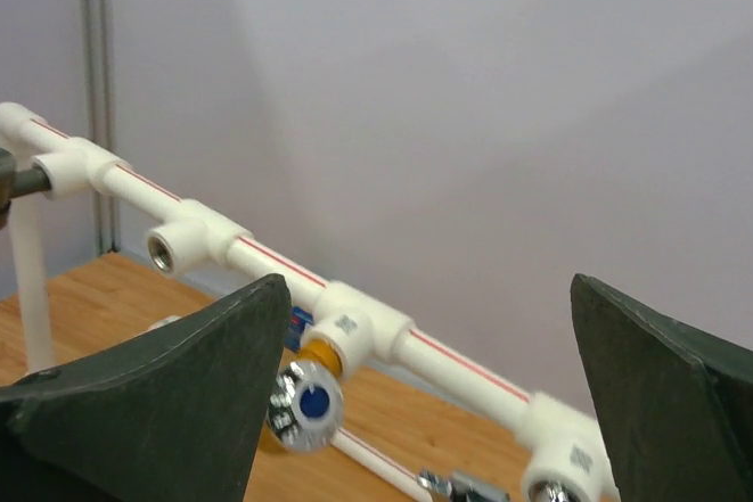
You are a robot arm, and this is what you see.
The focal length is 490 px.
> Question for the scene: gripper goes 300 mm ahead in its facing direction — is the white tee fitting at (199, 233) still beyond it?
No
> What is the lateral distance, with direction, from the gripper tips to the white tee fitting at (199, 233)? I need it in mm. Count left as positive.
+167
